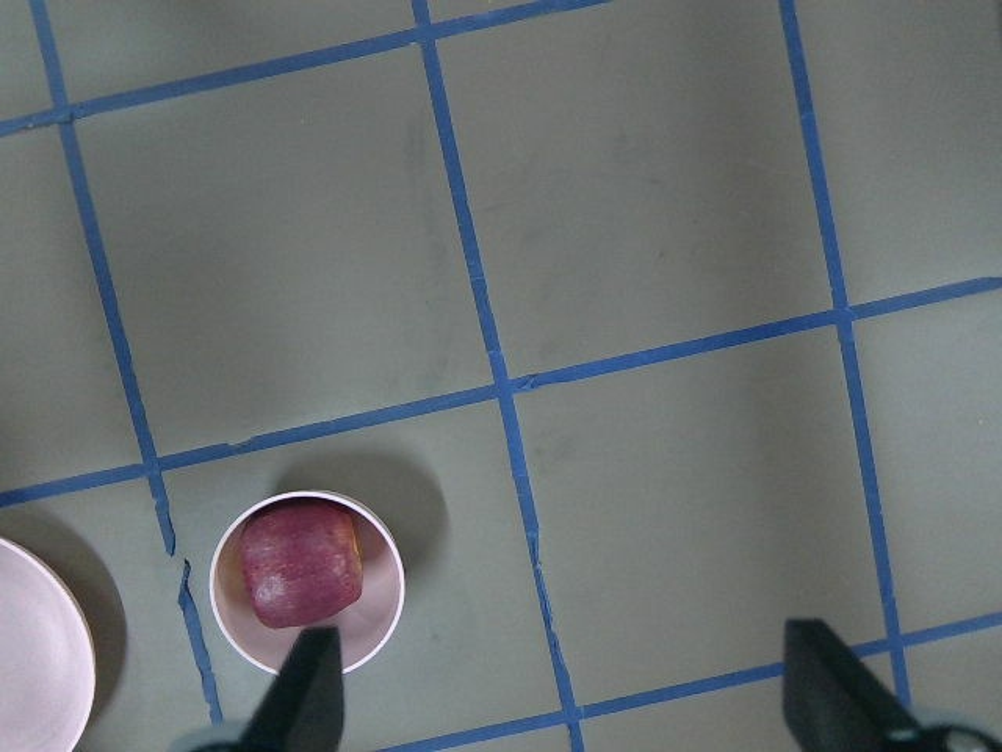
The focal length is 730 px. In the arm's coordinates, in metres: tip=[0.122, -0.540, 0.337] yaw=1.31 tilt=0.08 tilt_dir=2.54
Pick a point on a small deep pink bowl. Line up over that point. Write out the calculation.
Small deep pink bowl: at (367, 622)
Where the gripper would land: (513, 450)
Error right in the image ≈ -0.099 m
Error up in the image ≈ -0.111 m
Image right, in the arm's axes = (cos(yaw), sin(yaw)) = (cos(1.31), sin(1.31)) = (0.258, 0.966)
Image up, in the arm's axes = (-sin(yaw), cos(yaw)) = (-0.966, 0.258)
Move = error right × image right + error up × image up = -0.099 × (0.258, 0.966) + (-0.111) × (-0.966, 0.258) = (0.082, -0.124) m
Target = tip + move = (0.122, -0.540) + (0.082, -0.124) = (0.204, -0.664) m
Length of the move = √(0.082² + (-0.124)²) = 0.149 m
Lined up before the move (within 0.02 m)? 0.149 ≥ 0.02, so no
